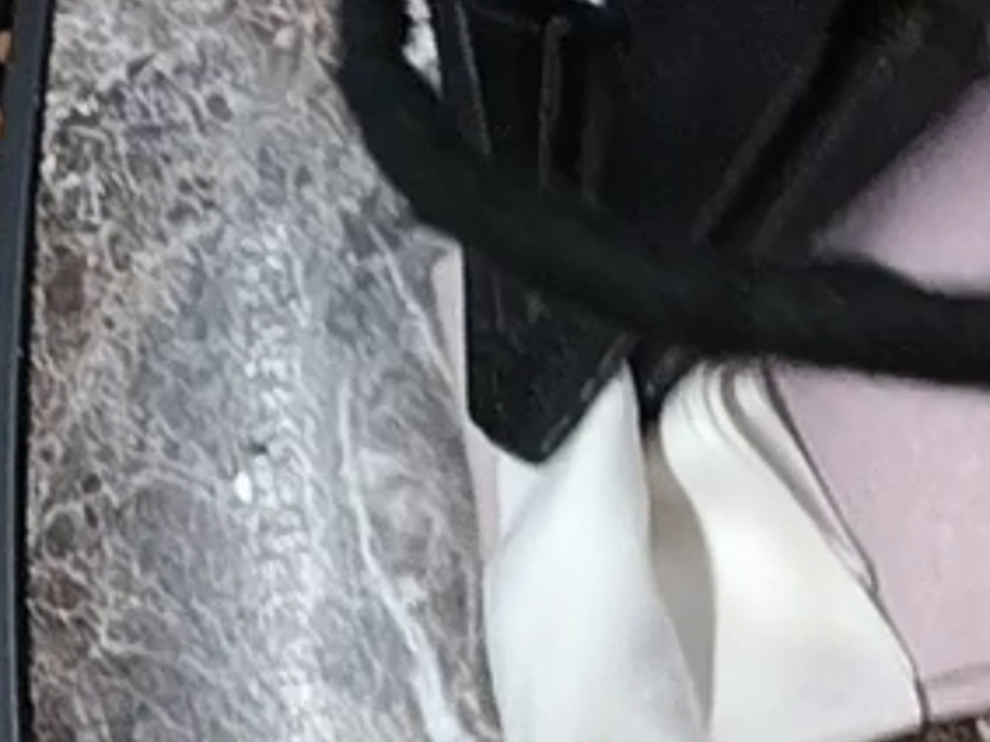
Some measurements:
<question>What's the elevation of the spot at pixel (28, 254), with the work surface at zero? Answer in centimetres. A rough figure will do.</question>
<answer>0 centimetres</answer>
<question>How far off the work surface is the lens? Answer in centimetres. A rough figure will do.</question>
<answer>18 centimetres</answer>
